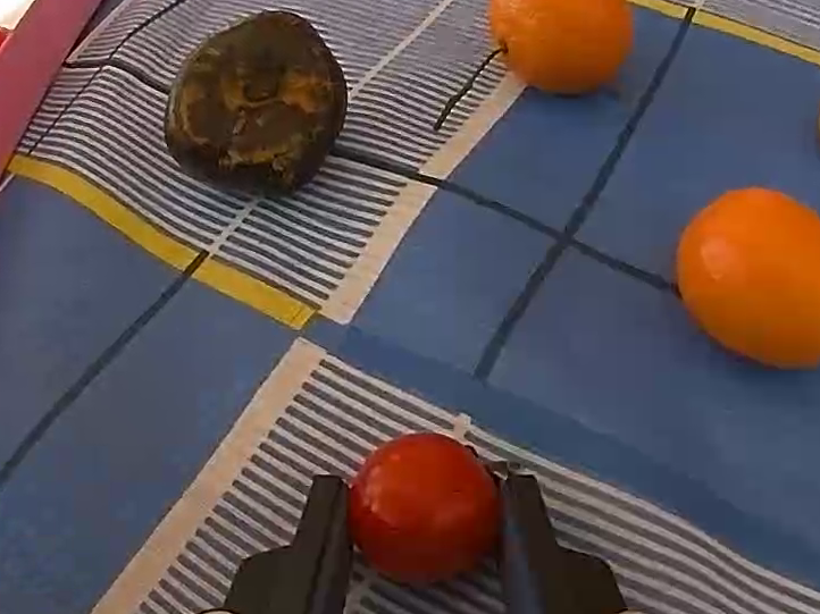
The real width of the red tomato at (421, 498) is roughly 2.5 cm.
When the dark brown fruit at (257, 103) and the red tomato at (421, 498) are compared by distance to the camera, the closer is the red tomato.
